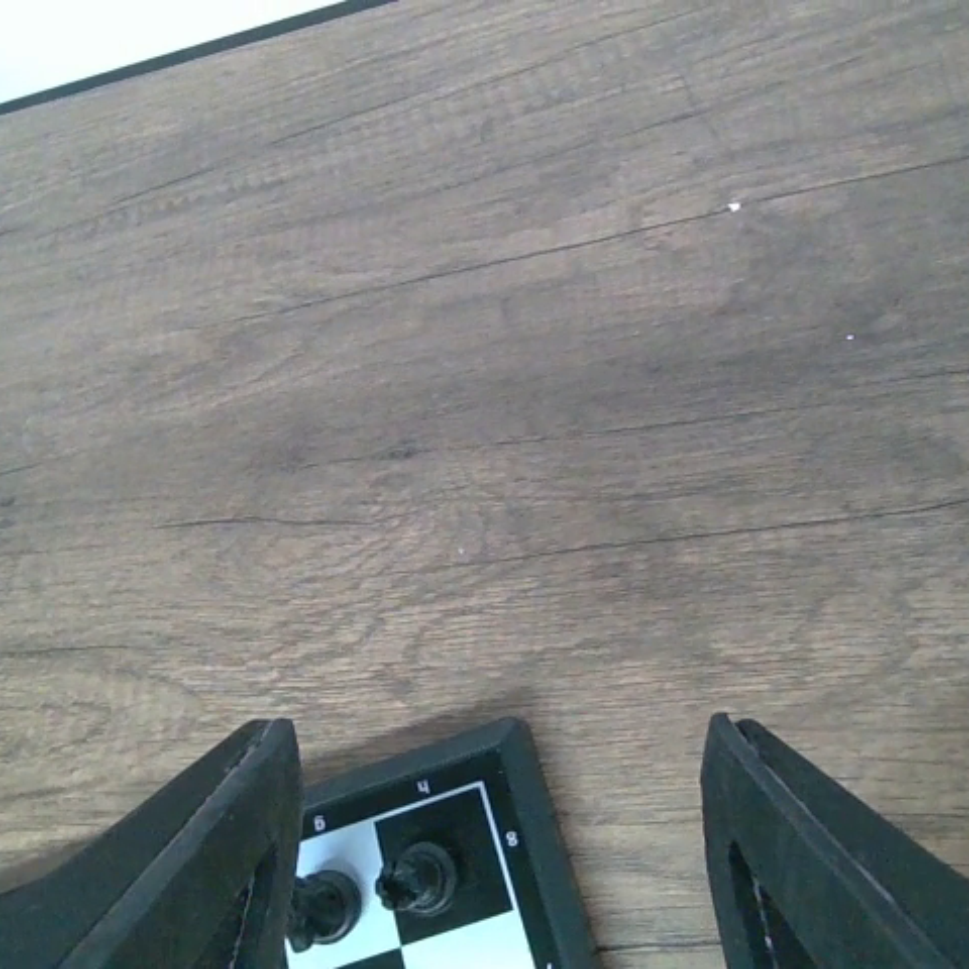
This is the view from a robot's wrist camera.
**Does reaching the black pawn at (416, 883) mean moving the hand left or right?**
left

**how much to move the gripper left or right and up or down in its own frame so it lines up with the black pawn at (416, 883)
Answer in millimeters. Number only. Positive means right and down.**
[-20, 106]

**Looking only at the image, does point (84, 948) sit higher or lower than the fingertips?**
lower

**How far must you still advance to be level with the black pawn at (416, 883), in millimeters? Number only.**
66

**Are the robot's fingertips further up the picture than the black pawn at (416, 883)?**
yes

